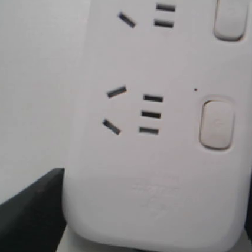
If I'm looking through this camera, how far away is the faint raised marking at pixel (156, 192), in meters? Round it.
0.11 meters
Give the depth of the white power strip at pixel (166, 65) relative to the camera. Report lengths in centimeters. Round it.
11 centimeters
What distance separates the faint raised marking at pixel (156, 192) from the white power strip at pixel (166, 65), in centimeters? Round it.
5 centimeters
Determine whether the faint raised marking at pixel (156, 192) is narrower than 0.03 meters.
Yes
